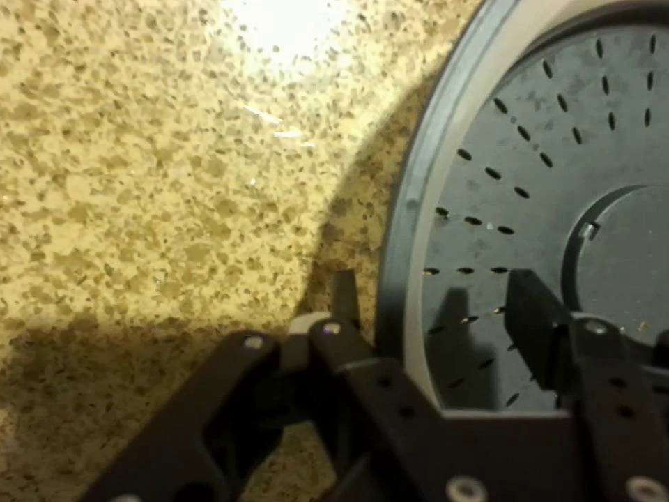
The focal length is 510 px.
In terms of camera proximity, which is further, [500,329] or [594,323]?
[500,329]

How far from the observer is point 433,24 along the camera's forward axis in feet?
0.644

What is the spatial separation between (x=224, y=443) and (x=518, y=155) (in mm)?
131

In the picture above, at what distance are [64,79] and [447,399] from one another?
0.556ft

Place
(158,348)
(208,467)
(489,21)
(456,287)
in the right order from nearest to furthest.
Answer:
(208,467) → (489,21) → (456,287) → (158,348)

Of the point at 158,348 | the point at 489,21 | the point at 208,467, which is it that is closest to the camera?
the point at 208,467

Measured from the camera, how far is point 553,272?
0.191m

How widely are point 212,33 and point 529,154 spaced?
0.388ft

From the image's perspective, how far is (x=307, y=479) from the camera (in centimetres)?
21.4

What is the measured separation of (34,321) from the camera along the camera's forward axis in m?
0.185

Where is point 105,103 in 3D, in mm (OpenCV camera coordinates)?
(-79, -51, 179)

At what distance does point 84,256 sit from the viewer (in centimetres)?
18.5

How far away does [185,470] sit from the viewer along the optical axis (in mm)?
81

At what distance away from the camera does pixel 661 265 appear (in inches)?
7.85

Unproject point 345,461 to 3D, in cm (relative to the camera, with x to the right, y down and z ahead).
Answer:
(0.2, 4.3, 10.5)

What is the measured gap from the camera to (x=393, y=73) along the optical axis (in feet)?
0.644

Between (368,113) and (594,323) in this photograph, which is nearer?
(594,323)

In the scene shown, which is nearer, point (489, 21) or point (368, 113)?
point (489, 21)

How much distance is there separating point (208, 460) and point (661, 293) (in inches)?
7.57

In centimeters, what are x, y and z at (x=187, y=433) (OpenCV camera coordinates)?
(-2.5, 3.1, 8.9)

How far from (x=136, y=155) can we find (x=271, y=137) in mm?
48

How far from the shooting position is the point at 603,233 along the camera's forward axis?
19.1 cm

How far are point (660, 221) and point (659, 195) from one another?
0.010 metres
